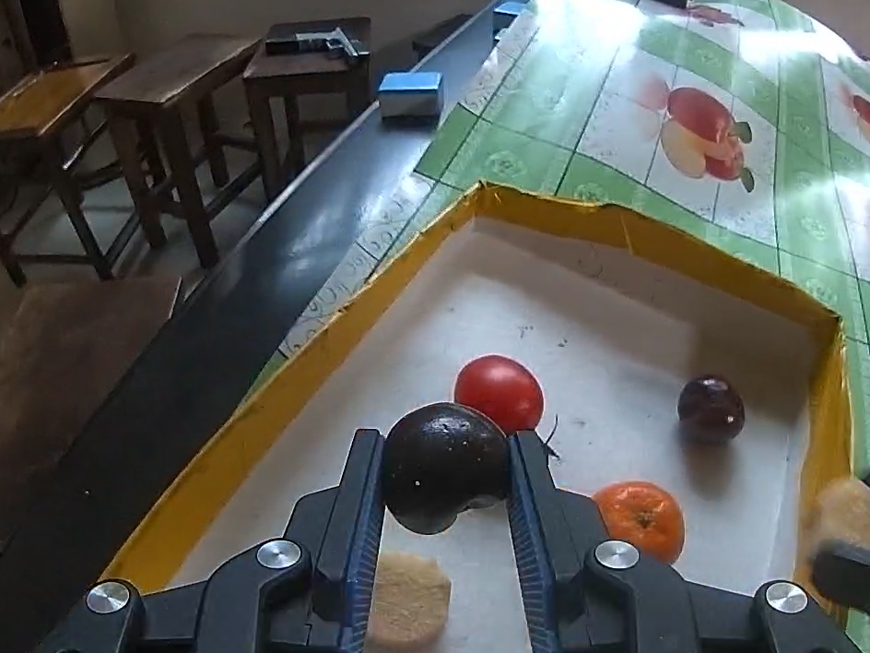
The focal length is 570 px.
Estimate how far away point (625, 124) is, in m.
0.334
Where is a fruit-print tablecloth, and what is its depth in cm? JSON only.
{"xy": [772, 157], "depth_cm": 35.5}
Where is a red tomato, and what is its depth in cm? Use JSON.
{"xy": [498, 392], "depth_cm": 19.0}
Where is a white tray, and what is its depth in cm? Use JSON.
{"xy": [635, 283], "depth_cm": 25.3}
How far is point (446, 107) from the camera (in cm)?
36.8
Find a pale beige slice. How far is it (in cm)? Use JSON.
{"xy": [404, 598], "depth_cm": 15.2}
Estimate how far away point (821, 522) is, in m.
0.115
